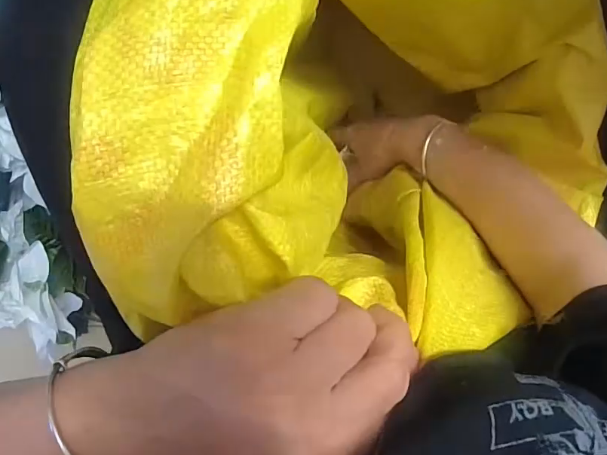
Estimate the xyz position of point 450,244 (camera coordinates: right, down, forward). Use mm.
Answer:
(96, 9, 292)

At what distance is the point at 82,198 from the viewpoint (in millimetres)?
139

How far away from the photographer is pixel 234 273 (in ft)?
0.517

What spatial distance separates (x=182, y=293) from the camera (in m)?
0.153

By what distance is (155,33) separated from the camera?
132mm

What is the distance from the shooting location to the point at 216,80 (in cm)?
14.6

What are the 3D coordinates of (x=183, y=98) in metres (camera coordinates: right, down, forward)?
(-0.038, -0.042, 0.141)

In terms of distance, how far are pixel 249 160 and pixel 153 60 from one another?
0.045m

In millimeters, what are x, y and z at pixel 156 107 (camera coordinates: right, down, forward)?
(-46, -39, 139)

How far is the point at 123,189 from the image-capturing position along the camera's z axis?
5.62 inches

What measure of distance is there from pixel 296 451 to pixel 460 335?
5.31 inches

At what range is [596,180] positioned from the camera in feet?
1.125

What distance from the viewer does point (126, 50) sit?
13.2cm

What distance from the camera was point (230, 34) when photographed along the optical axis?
0.147 metres
